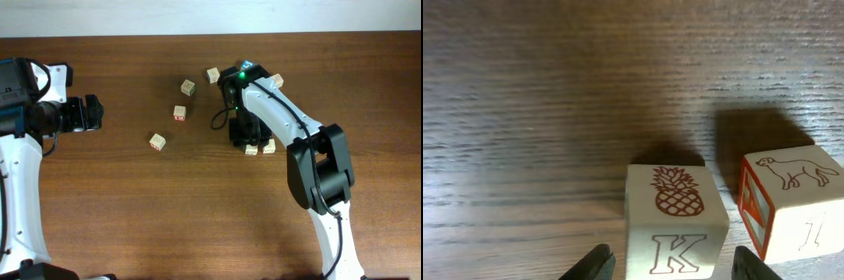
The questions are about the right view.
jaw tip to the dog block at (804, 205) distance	0.046 m
